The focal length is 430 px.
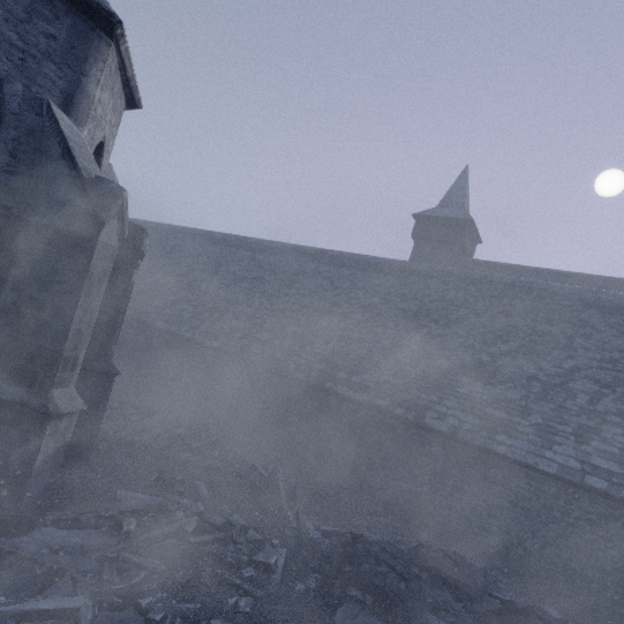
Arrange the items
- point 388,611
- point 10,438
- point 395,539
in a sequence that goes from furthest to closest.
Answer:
point 395,539 → point 388,611 → point 10,438

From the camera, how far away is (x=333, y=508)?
34.8 ft

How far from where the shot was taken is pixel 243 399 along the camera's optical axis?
15.6 m

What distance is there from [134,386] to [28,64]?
1531 centimetres

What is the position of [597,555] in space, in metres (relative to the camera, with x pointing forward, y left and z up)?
(9.72, -6.48, -5.58)

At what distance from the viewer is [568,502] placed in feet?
33.5

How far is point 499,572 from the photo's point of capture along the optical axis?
10.5m

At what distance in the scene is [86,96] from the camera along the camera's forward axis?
6.24 meters

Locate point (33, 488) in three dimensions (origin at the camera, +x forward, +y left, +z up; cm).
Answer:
(540, 369, -234)

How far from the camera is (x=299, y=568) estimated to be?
7.40 meters

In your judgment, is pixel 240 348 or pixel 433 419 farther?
pixel 240 348

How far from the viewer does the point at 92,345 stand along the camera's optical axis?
8624mm

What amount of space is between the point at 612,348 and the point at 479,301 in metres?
4.69

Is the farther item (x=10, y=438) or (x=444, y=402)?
(x=444, y=402)

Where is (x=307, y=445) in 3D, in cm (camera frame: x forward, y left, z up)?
(1389, 15, -442)

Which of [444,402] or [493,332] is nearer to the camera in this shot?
[444,402]

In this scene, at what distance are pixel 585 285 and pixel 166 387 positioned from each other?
25.4m

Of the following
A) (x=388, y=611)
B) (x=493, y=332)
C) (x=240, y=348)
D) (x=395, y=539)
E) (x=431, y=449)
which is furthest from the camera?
(x=240, y=348)

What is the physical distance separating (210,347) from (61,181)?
11370 millimetres

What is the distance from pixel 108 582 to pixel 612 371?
13.9 metres

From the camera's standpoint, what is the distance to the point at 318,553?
8.08 metres

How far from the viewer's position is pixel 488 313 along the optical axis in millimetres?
16308

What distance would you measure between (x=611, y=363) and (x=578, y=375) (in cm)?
116
